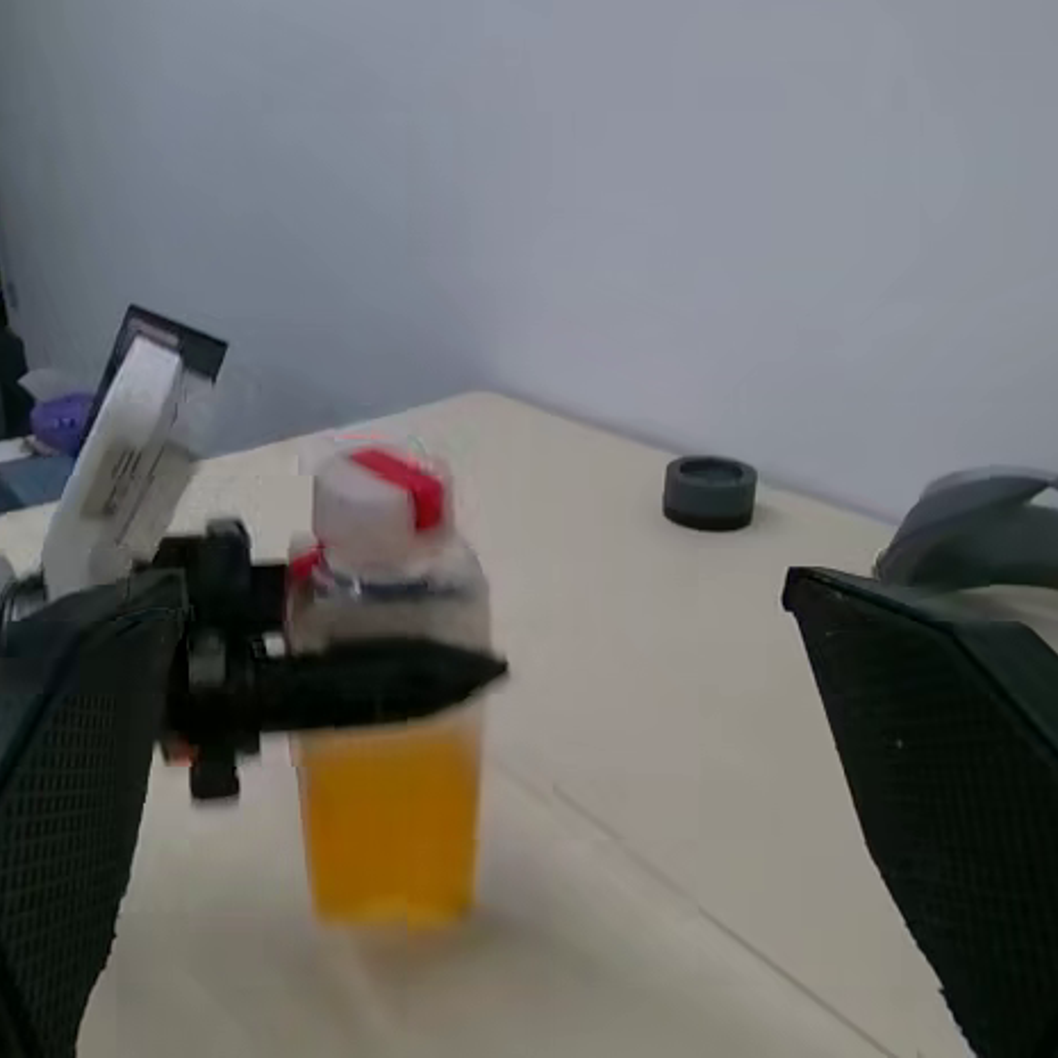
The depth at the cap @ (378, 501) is 22.5 cm.
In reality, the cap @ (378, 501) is 3.5 cm wide.
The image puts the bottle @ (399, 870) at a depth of 27.9 cm.
